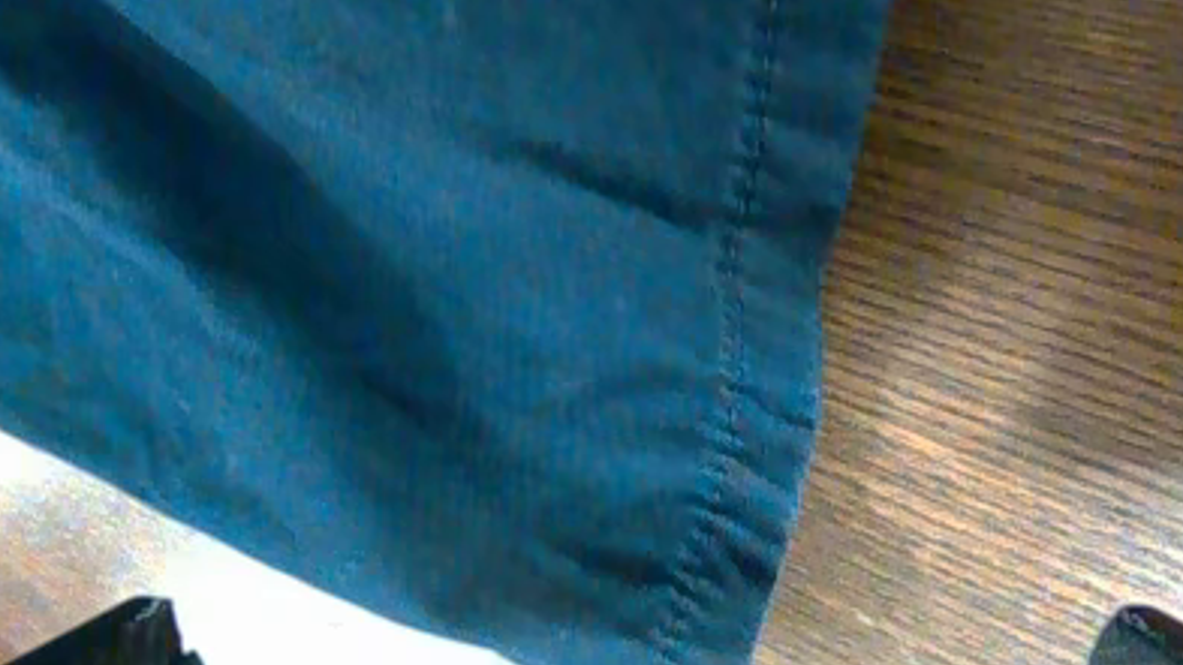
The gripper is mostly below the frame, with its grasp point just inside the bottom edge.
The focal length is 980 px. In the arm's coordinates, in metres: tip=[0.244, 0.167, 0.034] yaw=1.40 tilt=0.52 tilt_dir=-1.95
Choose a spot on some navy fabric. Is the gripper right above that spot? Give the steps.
Navy fabric: pixel (275, 88)
Where the gripper would land: (797, 468)
Offset right in the picture ~ -0.079 m
Offset up in the picture ~ 0.047 m
Picture right, in the arm's axes = (cos(yaw), sin(yaw)) = (cos(1.40), sin(1.40)) = (0.170, 0.985)
Picture up, in the arm's axes = (-sin(yaw), cos(yaw)) = (-0.985, 0.170)
Move = offset right * picture right + offset up * picture up = -0.079 * (0.170, 0.985) + 0.047 * (-0.985, 0.170) = (-0.060, -0.070) m
Target = tip + move = (0.244, 0.167) + (-0.060, -0.070) = (0.184, 0.097) m
Length of the move = sqrt((-0.060)**2 + (-0.070)**2) = 0.092 m
Lined up (within 0.02 m)? 0.092 >= 0.02, so no
